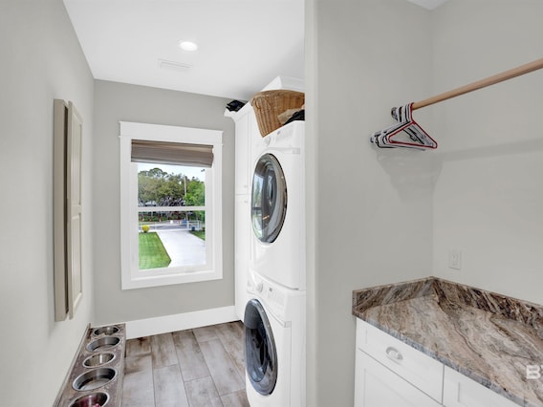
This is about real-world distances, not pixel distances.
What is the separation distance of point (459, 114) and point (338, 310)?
4.20 feet

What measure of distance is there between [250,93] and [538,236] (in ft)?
9.34

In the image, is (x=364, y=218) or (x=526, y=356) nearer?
(x=526, y=356)

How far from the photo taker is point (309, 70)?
157cm

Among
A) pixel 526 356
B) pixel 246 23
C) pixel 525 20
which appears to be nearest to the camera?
pixel 526 356

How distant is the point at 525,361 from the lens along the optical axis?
1063mm

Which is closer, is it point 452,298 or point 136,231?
point 452,298

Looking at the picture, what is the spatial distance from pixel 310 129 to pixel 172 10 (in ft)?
3.97

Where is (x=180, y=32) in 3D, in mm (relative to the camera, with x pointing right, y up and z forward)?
(-642, 1205, 2208)

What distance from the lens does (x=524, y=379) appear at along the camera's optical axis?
956 millimetres

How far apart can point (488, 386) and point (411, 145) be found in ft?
3.52

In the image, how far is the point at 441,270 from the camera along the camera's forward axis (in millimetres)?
1822

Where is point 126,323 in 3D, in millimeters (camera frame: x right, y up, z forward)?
(-1471, -1222, 3208)

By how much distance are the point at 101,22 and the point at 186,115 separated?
4.49ft

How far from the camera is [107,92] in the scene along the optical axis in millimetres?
3128

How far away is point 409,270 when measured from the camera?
179cm

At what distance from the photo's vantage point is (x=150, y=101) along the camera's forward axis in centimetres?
329

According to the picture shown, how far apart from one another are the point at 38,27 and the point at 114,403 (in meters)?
1.91

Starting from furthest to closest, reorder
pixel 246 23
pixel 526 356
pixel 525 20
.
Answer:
pixel 246 23 > pixel 525 20 > pixel 526 356

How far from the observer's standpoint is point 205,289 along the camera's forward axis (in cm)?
355

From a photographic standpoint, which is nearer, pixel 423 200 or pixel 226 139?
pixel 423 200

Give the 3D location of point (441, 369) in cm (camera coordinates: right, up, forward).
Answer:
(64, -63, 114)

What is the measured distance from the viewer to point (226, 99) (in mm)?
3581
